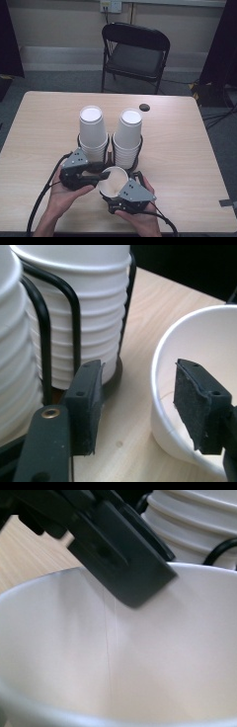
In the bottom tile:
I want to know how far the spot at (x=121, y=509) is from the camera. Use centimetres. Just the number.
12.8
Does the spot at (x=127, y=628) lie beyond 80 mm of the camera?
yes
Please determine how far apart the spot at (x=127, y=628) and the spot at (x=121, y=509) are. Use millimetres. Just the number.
69
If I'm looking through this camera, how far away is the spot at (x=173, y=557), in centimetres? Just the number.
13.1
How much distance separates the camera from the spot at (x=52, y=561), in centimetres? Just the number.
33.2
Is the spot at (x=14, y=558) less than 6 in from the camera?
no
